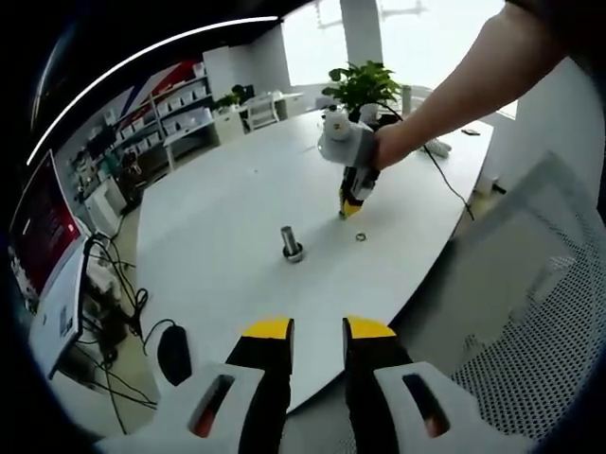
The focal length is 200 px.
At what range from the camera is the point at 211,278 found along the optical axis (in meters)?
0.348

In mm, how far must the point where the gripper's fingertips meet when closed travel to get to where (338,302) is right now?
181

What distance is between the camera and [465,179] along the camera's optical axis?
0.492 m

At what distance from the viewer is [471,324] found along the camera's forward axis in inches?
7.82

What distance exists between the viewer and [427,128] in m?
0.225

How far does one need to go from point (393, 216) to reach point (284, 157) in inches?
18.85

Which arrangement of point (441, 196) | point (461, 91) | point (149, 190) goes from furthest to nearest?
point (149, 190) → point (441, 196) → point (461, 91)

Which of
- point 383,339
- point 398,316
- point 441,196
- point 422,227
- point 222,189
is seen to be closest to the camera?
point 383,339

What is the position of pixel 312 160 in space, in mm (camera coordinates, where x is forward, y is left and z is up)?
(655, 10, 237)

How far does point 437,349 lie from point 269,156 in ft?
2.589

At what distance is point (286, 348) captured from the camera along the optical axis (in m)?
0.078

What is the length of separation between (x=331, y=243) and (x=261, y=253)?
5.42 inches

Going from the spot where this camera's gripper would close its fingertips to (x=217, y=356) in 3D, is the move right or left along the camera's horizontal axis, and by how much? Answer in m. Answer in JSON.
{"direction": "left", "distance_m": 0.150}

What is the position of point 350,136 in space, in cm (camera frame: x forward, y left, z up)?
(25.4, -4.8, 12.9)

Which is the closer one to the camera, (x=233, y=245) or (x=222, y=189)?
(x=233, y=245)

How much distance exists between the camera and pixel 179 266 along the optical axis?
38.1cm

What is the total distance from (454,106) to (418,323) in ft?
1.028

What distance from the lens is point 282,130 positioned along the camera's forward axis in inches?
39.84

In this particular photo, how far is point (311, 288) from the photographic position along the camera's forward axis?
1.033ft

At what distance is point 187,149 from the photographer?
393.1 centimetres

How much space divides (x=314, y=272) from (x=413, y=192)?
32.7 centimetres

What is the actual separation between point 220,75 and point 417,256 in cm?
573.9

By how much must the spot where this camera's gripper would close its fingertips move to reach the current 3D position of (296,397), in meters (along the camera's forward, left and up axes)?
(0.068, 0.022, -0.167)

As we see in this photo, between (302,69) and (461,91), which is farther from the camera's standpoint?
(302,69)

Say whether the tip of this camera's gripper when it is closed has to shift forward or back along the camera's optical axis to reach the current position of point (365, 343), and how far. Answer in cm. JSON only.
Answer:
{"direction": "back", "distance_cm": 4.8}

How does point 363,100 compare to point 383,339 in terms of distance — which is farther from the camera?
point 363,100

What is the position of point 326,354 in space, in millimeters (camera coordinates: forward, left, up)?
(235, -14, -168)
